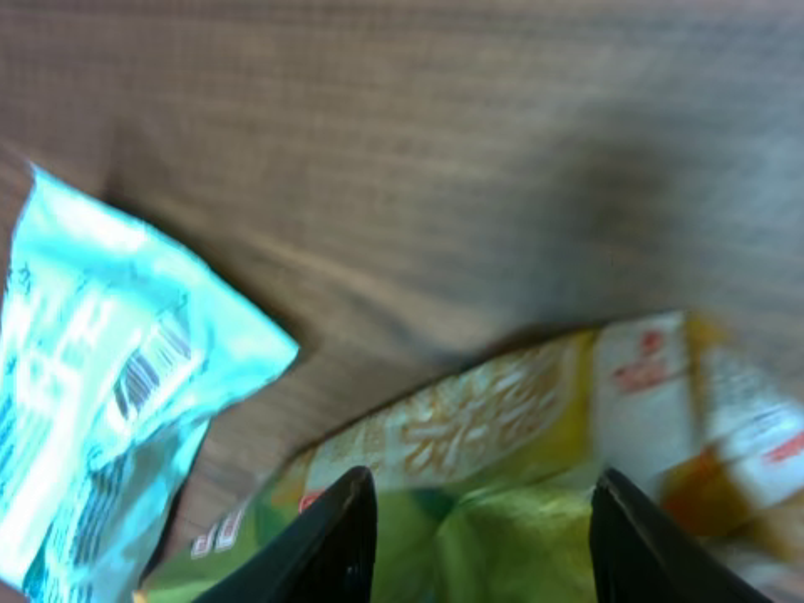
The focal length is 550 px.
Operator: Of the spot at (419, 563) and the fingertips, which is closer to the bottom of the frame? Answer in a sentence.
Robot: The spot at (419, 563) is closer to the bottom edge than the fingertips.
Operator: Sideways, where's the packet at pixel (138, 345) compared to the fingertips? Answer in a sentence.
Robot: The left/right gap between the gripper fingers and the packet at pixel (138, 345) measures 8.7 centimeters to the left.
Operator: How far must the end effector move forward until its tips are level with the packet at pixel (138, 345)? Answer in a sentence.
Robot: The forward distance from the fingertips along the gripper's pointing direction to the packet at pixel (138, 345) is 4.8 centimeters.
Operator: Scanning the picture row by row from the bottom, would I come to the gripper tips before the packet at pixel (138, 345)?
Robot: Yes.
